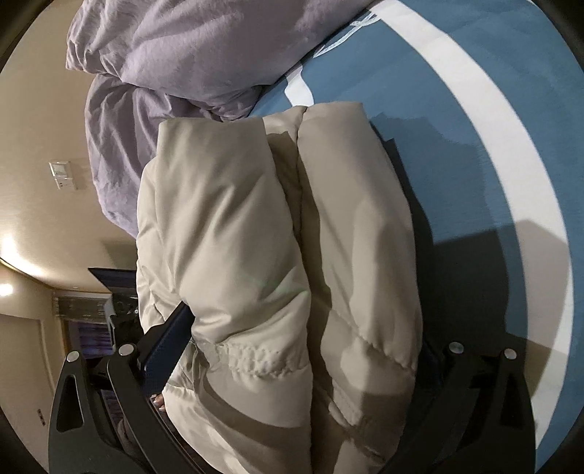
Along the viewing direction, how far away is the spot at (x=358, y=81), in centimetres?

Looks like 11.0 centimetres.

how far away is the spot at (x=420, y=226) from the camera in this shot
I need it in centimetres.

I'd say 8.5 centimetres.

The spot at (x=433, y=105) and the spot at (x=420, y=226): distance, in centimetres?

Approximately 5.8 centimetres.

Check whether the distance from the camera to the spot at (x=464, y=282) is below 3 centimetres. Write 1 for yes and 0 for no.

0

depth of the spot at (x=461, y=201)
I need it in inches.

2.6 inches, roughly.

